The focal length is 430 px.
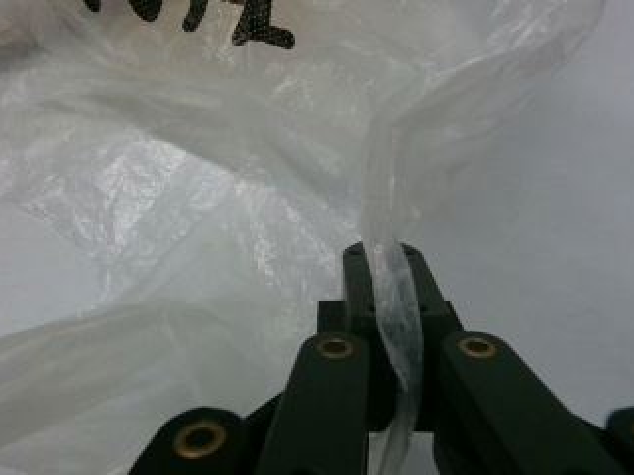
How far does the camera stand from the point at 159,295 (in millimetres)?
124

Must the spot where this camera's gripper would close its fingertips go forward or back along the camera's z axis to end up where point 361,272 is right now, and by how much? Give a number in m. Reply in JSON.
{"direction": "back", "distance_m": 0.022}

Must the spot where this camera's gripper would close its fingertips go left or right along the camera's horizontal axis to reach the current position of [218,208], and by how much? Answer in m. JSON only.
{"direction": "left", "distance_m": 0.046}

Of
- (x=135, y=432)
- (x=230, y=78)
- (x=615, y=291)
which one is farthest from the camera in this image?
(x=230, y=78)

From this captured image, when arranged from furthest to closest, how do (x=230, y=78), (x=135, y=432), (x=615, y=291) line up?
(x=230, y=78), (x=615, y=291), (x=135, y=432)

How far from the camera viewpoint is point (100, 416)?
0.11 meters

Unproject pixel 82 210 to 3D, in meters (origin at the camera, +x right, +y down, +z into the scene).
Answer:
(-0.078, -0.009, 0.147)

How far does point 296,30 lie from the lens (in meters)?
0.17

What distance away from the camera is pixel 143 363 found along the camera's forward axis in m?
0.12

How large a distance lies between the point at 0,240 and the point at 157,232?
55mm

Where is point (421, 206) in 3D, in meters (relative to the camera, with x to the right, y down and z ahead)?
(0.033, -0.010, 0.137)

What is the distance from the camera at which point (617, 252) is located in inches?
5.27

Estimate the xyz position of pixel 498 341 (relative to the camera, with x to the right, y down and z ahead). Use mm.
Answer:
(29, 17, 67)

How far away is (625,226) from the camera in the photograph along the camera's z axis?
0.447 ft

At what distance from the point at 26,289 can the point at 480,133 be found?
6.02 inches

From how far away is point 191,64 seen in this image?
17.1 cm

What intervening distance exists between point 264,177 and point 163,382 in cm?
7.2

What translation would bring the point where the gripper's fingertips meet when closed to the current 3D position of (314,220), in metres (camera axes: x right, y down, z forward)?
(-0.015, -0.012, 0.024)

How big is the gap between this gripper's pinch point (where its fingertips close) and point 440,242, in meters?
0.04

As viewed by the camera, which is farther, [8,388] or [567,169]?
[567,169]

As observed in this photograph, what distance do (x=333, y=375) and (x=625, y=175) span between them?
0.14 m

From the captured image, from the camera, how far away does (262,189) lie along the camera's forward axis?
145 mm

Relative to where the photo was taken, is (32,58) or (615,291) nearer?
(615,291)

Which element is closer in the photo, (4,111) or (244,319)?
(244,319)

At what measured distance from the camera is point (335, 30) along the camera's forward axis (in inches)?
6.50

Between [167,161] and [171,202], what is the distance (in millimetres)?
19

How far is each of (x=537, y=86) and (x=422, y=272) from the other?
0.365ft
